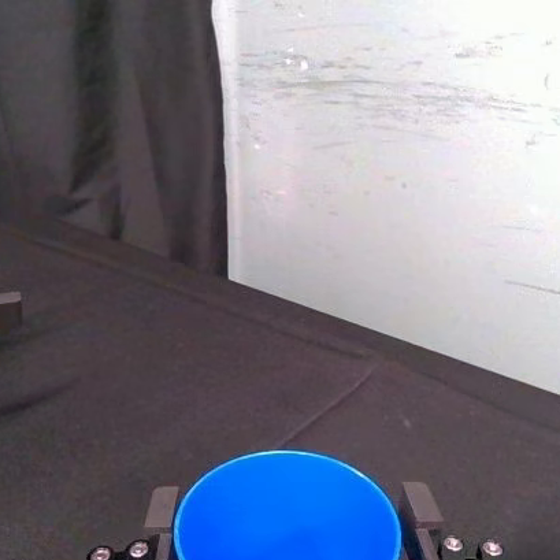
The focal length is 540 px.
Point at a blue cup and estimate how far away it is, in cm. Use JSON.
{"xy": [282, 530], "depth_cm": 19.1}
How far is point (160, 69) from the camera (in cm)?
74.7
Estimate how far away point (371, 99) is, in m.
0.660
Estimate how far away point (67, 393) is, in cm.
35.8
